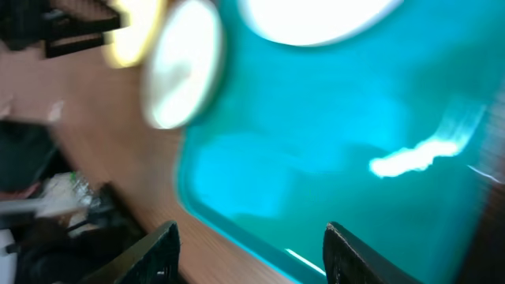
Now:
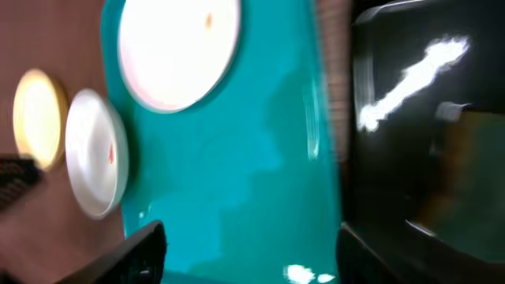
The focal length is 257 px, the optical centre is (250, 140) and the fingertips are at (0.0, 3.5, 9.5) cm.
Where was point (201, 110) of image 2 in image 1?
[322, 53]
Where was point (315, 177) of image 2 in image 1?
[440, 182]
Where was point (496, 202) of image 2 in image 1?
out of view
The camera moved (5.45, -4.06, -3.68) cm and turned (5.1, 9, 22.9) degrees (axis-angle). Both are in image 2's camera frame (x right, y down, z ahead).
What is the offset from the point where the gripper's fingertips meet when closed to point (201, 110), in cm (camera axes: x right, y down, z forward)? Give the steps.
Match in image 1: (322, 53)
Lens distortion: small
Corrected for the turn = (322, 53) rotated by (-5.1, -9, -22.9) degrees = (247, 67)
Parallax in x = 247 − 201 = 46 px
Pixels from centre = 247 − 250 = -3 px
Depth = (focal length × move right − pixels from centre × move ahead) ÷ parallax = (257 × 5.45 − (-3) × (-3.68)) ÷ 46 = (1400.65 − 11.04) ÷ 46 = 1389.61 ÷ 46 = 30.2 cm
Right of the camera = (x − centre x) × depth ÷ focal length = (201 − 250) × 30.2 ÷ 257 = -5.8 cm
Down from the camera = (y − centre y) × depth ÷ focal length = (110 − 140) × 30.2 ÷ 257 = -3.5 cm
From the fingertips = (right, down, depth) − fingertips = (-5.8, -3.5, 30.2) − (0.0, 3.5, 9.5) = (-5.8, -7.0, 20.7) cm
Between the fingers? no
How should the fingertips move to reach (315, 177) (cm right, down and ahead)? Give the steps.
Match in image 1: (440, 182)
Lens distortion: small
Corrected for the turn = (440, 182) rotated by (-5.1, -9, -22.9) degrees = (391, 137)
Parallax in x = 391 − 315 = 76 px
Pixels from centre = 391 − 250 = 141 px
Depth = (focal length × move right − pixels from centre × move ahead) ÷ parallax = (257 × 5.45 − 141 × (-3.68)) ÷ 76 = (1400.65 − (-518.88)) ÷ 76 = 1919.53 ÷ 76 = 25.3 cm
Right of the camera = (x − centre x) × depth ÷ focal length = (315 − 250) × 25.3 ÷ 257 = 6.4 cm
Down from the camera = (y − centre y) × depth ÷ focal length = (177 − 140) × 25.3 ÷ 257 = 3.6 cm
From the fingertips = (right, down, depth) − fingertips = (6.4, 3.6, 25.3) − (0.0, 3.5, 9.5) = (6.4, 0.1, 15.8) cm
Between the fingers? no
